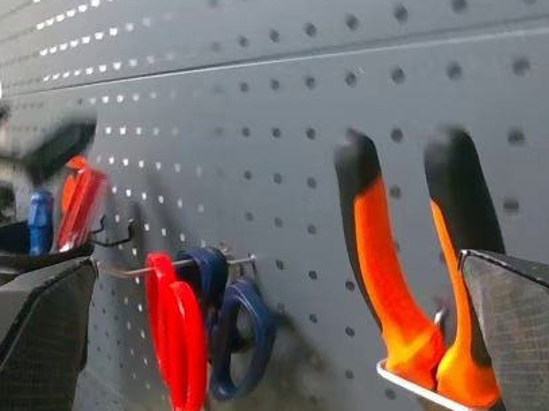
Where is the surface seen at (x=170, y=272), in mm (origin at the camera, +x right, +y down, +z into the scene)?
(-62, 41, 315)

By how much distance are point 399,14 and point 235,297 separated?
0.572 ft

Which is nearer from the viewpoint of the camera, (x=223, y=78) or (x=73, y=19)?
(x=223, y=78)

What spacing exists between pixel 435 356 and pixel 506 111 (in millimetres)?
91

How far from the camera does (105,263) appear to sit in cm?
48.1

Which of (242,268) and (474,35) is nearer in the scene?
(474,35)

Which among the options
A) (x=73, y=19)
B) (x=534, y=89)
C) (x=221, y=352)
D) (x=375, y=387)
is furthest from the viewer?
(x=73, y=19)

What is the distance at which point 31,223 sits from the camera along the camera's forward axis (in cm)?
41.0

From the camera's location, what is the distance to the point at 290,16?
0.26 meters

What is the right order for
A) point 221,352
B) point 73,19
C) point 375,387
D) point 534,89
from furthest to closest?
1. point 73,19
2. point 221,352
3. point 375,387
4. point 534,89

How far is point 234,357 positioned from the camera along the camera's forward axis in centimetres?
33.5

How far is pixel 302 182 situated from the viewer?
0.28m

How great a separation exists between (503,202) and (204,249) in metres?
0.19

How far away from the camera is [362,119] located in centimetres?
24.1

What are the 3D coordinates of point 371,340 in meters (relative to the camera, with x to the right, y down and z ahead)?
(0.047, 0.066, 0.262)

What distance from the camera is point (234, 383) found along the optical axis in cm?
33.2

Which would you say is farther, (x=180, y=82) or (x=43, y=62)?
(x=43, y=62)

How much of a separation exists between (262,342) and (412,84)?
16.4cm

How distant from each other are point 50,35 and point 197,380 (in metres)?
0.36

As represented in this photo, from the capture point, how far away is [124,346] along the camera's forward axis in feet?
1.60

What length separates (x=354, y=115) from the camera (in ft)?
0.80

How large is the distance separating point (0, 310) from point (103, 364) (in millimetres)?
501

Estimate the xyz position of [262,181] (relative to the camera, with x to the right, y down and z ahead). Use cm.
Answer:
(-0.7, -1.3, 30.0)
